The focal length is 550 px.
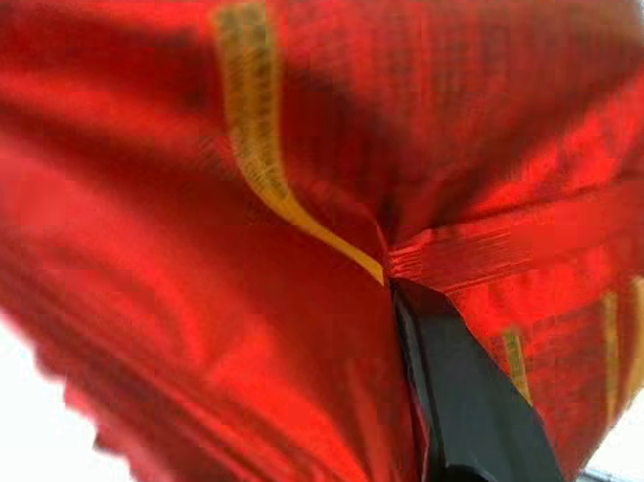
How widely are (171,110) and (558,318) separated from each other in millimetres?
85

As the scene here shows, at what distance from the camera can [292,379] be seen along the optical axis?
71 millimetres

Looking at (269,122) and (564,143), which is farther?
(564,143)

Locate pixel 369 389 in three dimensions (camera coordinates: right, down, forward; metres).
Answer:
(0.006, 0.020, 0.072)

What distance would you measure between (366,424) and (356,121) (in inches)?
1.64

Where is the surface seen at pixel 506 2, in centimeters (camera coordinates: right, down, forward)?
(2.9, -3.8, 8.6)

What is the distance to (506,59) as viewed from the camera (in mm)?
87

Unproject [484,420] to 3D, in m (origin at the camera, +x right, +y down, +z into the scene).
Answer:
(0.020, 0.022, 0.066)

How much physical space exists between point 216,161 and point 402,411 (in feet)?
0.137

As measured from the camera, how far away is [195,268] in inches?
2.88

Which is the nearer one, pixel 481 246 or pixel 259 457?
pixel 259 457

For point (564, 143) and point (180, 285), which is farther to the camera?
point (564, 143)

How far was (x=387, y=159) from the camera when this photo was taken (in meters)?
0.086

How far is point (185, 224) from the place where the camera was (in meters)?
0.074

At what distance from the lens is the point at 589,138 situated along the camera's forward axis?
107 mm

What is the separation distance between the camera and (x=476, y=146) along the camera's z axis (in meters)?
0.093

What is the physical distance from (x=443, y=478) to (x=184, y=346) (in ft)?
0.117

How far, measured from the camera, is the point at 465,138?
0.091 metres

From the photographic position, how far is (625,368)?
122 mm

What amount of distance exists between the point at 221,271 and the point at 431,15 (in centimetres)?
4.7

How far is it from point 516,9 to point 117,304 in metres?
0.075
